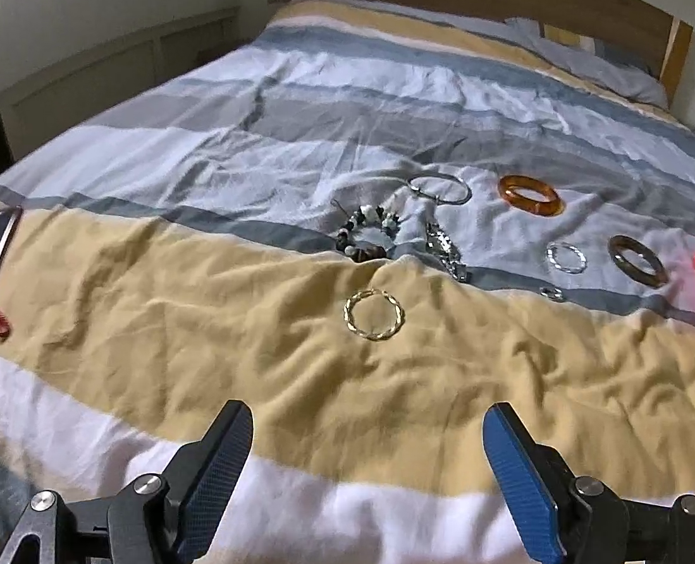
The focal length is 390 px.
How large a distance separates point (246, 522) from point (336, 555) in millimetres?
47

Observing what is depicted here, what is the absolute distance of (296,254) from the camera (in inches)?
12.04

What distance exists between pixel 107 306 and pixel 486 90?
2.693 ft

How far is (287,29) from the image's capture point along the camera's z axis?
1.127 m

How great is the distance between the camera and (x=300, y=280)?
0.282 meters

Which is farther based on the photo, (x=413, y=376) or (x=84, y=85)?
(x=84, y=85)

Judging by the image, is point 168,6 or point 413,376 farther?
point 168,6

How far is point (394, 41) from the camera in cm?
110.3

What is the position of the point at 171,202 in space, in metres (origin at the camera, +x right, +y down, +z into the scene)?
(-0.172, -0.079, 0.349)

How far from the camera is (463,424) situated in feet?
0.685

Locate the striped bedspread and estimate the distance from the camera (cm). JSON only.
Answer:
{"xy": [208, 330], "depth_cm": 25.4}

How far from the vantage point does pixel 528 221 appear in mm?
361

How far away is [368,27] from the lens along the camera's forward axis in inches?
46.53

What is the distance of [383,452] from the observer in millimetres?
200

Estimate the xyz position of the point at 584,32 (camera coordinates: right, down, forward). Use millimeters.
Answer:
(1067, -1186, 1284)

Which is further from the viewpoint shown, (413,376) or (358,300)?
(358,300)

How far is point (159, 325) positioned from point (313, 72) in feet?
2.200

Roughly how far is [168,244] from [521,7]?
1.839 m
